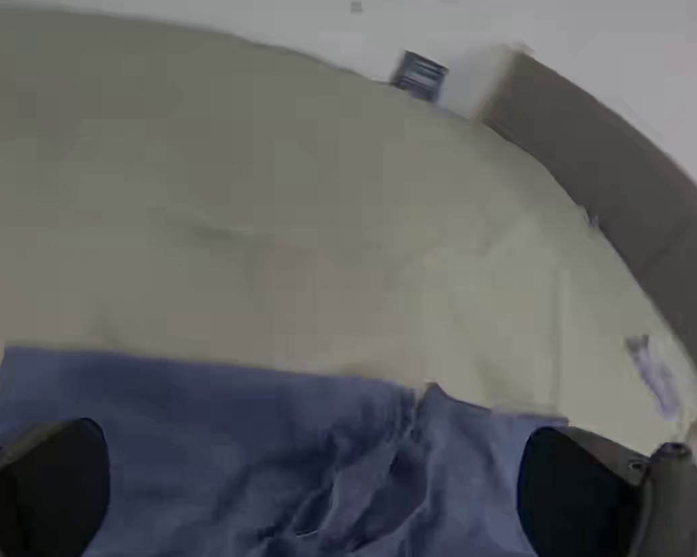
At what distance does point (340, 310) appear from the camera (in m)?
0.316

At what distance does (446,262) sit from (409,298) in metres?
0.108

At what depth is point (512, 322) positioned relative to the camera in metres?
0.440

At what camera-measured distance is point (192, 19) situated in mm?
816

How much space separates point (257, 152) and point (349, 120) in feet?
0.972

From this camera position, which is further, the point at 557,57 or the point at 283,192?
the point at 557,57

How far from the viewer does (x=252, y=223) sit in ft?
1.094

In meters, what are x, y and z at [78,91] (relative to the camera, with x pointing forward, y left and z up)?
(0.341, 0.318, 0.219)

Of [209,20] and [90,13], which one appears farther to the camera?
[209,20]

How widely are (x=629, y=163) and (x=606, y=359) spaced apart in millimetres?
628

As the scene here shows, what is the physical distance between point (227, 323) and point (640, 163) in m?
1.042

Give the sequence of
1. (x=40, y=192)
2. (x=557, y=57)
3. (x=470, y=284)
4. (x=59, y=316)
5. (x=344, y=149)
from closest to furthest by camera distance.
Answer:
(x=59, y=316) → (x=40, y=192) → (x=470, y=284) → (x=344, y=149) → (x=557, y=57)

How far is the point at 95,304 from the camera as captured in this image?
0.672 ft

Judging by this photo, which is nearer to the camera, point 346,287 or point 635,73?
point 346,287

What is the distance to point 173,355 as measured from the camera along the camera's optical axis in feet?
0.705

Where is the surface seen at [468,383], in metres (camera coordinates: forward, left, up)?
(0.333, -0.109, -0.096)

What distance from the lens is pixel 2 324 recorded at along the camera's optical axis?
160mm

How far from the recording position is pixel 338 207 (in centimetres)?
42.6

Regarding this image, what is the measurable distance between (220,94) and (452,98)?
1.015 meters

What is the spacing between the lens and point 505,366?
0.376m

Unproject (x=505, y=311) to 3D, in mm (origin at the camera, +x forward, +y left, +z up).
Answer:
(449, -194, -43)

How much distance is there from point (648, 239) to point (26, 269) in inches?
43.42

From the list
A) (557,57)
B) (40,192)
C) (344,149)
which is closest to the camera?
(40,192)
